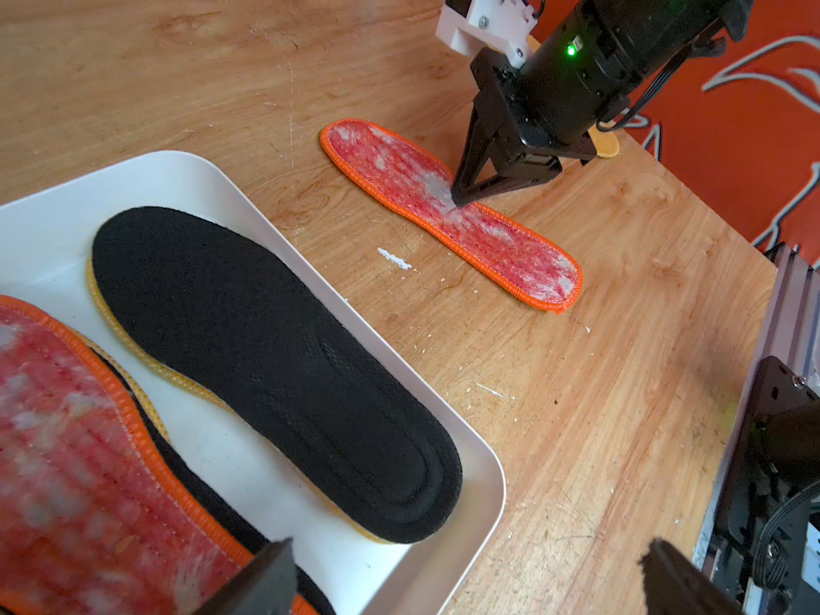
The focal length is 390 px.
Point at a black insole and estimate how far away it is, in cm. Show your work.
Location: (200, 294)
Edges: (108, 221), (455, 503)
Apparent size = sqrt((455 - 108)^2 + (503 - 221)^2) = 447 px
Actual size ≈ 23.5 cm
Depth = focal length * actual size / apparent size = 390 * 23.5 / 447 = 20.5 cm
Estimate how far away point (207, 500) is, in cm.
17.4
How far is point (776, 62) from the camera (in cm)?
42.1
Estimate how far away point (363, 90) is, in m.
0.356
